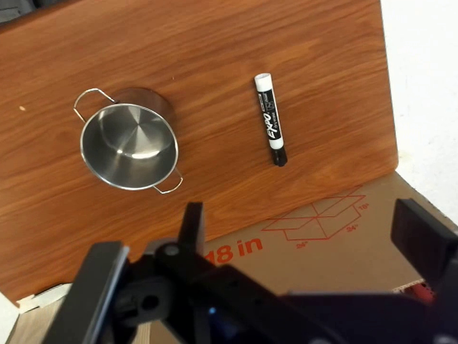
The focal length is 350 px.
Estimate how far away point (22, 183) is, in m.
0.430
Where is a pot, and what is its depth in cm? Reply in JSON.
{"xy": [131, 147], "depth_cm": 42.6}
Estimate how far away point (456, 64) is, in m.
1.213
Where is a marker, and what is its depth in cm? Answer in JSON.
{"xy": [271, 114], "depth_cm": 41.5}
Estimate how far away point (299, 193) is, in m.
0.499
